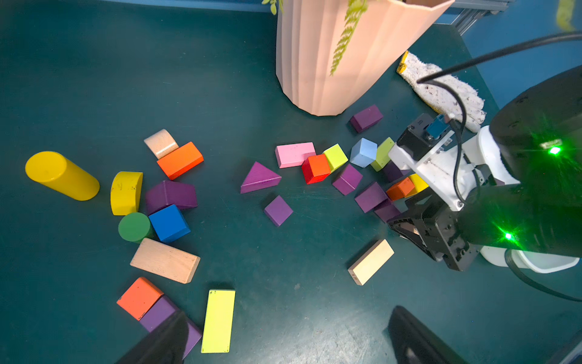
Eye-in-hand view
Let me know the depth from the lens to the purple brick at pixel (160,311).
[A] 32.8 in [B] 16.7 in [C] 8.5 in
C
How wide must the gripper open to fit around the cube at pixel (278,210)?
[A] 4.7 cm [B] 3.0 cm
B
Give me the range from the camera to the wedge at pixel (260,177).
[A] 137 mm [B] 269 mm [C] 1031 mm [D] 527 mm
B
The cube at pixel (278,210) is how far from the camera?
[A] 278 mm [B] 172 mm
A
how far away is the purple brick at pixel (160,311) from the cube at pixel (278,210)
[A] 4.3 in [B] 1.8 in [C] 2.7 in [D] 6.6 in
D
